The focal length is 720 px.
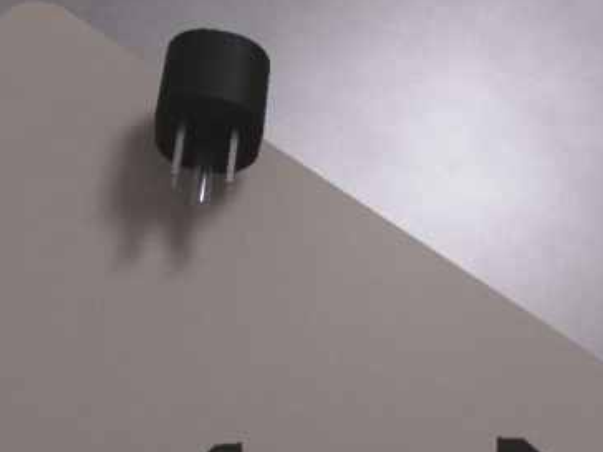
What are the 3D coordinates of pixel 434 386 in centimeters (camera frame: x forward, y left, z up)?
(18.5, -3.5, -4.2)

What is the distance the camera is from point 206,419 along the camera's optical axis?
17.2 cm

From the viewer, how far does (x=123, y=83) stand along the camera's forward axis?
20.8cm

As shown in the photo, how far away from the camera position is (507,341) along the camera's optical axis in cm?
19.4

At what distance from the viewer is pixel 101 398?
0.170 m

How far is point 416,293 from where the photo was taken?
19.5 centimetres

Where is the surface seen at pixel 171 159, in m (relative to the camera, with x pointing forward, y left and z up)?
(0.194, 0.034, 0.018)

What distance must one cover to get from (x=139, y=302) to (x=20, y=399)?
3.4 centimetres

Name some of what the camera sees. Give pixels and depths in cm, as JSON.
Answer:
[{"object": "charger", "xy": [211, 106], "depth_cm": 17.0}]

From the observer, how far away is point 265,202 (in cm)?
19.9

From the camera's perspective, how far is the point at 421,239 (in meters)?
0.204

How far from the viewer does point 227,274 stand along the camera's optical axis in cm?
18.8
